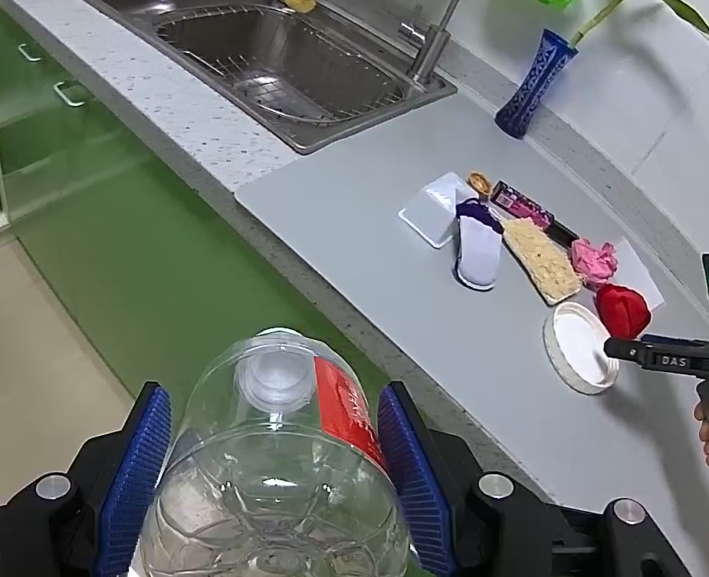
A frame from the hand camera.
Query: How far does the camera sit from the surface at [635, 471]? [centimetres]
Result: 38.2 cm, roughly.
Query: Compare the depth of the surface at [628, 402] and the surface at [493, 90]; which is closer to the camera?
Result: It's the surface at [628, 402].
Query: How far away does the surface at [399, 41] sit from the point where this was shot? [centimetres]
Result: About 76.6 cm from the camera.
